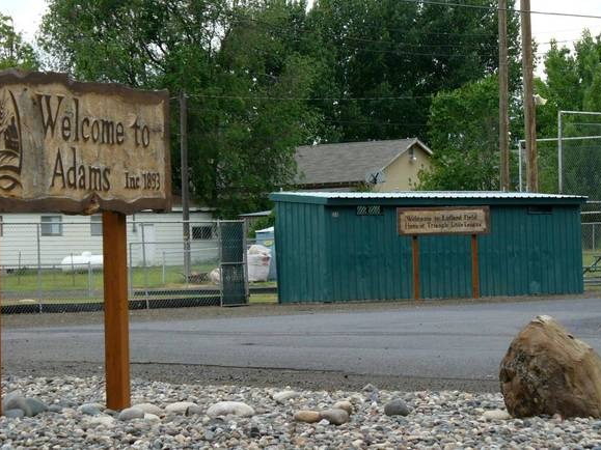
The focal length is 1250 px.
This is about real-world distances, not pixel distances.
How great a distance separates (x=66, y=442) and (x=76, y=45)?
4813 centimetres

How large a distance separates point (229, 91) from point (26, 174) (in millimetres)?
48438

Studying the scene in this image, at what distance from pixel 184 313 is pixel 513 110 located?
1720 inches

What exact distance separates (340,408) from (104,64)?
4582cm

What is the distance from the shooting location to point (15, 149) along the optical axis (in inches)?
351

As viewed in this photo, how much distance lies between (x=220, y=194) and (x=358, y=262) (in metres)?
29.2

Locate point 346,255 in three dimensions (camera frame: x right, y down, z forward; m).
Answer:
(1.10, 0.74, 29.93)

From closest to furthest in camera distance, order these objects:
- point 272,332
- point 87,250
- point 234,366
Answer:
1. point 234,366
2. point 272,332
3. point 87,250

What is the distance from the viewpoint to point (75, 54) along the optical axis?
5516 centimetres

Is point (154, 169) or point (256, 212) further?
point (256, 212)

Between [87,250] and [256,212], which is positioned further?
[256,212]

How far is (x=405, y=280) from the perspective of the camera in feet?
100

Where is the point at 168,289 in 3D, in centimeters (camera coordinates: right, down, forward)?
(-344, 169, 3252)

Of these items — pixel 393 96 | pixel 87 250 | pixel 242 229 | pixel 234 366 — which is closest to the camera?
pixel 234 366

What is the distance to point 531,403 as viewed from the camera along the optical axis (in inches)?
345

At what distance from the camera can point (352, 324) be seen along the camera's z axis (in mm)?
20729

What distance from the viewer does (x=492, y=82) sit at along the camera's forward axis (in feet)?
188

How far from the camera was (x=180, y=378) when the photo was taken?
41.1ft

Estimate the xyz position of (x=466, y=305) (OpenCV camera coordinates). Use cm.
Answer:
(363, 176, 2718)

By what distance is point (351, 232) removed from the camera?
30.0 metres

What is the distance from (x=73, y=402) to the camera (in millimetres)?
10544

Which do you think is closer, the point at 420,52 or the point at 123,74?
the point at 123,74

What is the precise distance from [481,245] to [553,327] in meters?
22.8
